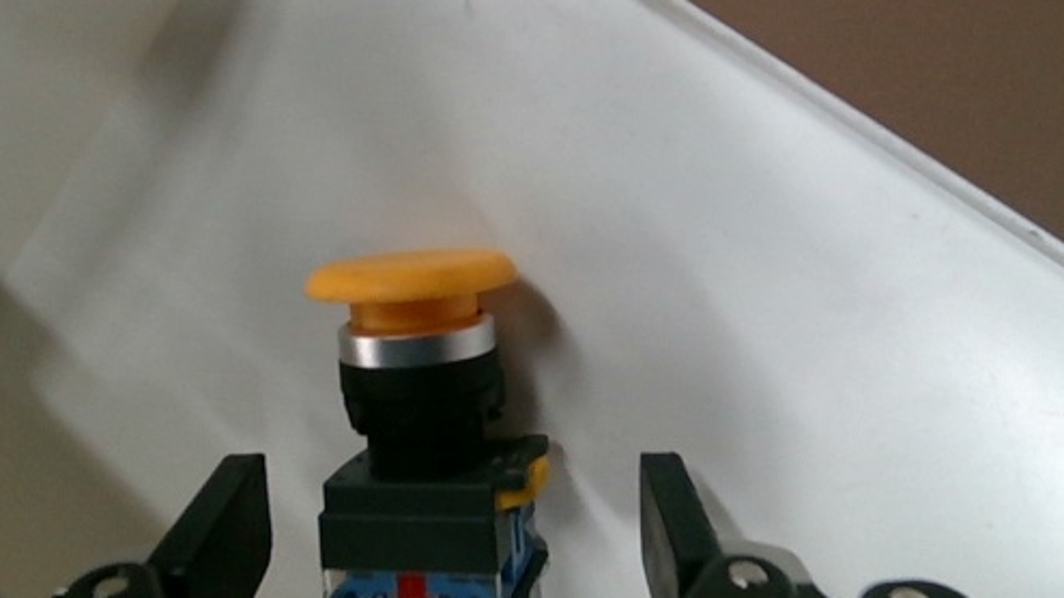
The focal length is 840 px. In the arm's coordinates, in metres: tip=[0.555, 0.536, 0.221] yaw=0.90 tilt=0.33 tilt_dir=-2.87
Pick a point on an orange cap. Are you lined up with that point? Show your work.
Orange cap: pixel (413, 291)
Spot straight below the gripper: (453, 484)
Gap right in the picture ≈ 0.000 m
Gap up in the picture ≈ 0.039 m
Picture right, in the arm's axes = (cos(yaw), sin(yaw)) = (cos(0.90), sin(0.90)) = (0.622, 0.783)
Picture up, in the arm's axes = (-sin(yaw), cos(yaw)) = (-0.783, 0.622)
Move = gap right × picture right + gap up × picture up = 0.000 × (0.622, 0.783) + 0.039 × (-0.783, 0.622) = (-0.031, 0.024) m
Target = tip + move = (0.555, 0.536) + (-0.031, 0.024) = (0.524, 0.560) m
Distance to move = √((-0.031)² + 0.024²) = 0.039 m
Lined up (within 0.02 m)? 0.039 ≥ 0.02, so no
